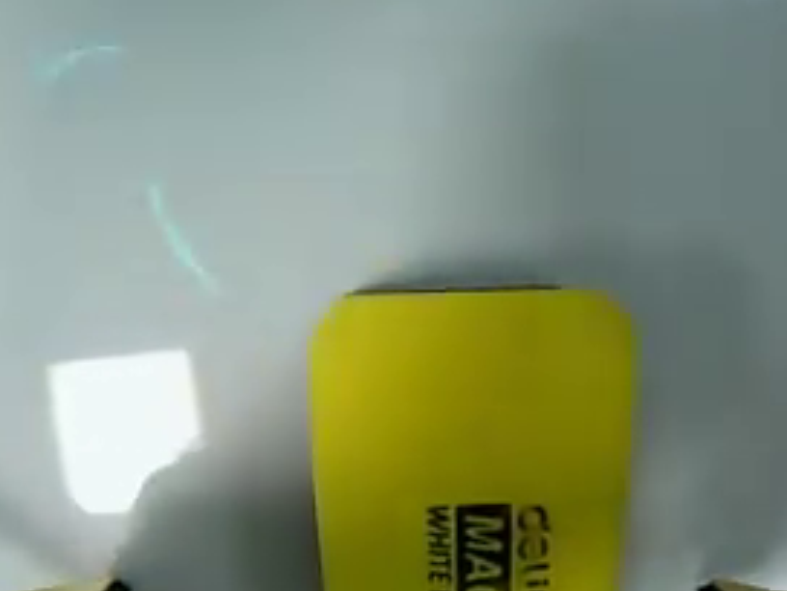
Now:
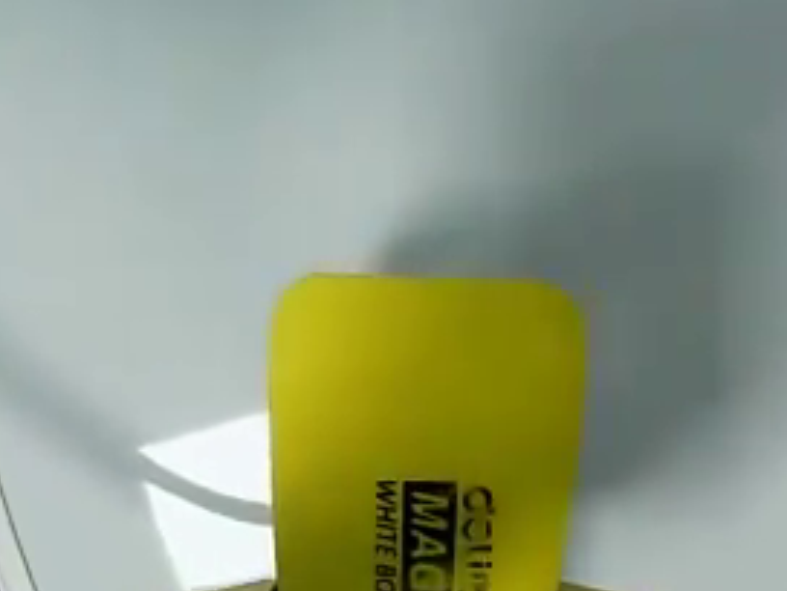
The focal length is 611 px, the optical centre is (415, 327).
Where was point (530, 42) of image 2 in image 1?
out of view
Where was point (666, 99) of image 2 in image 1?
out of view
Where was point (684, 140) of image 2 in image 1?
out of view
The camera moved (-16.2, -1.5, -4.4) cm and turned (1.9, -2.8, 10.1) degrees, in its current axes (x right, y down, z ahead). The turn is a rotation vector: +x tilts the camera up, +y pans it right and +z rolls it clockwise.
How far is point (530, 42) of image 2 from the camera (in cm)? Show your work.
Same point in image 1: out of view, so can't triangulate
Depth by eye: about 15.3 cm
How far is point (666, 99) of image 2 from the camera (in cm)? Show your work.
Same point in image 1: out of view, so can't triangulate
Depth by eye: about 15.4 cm
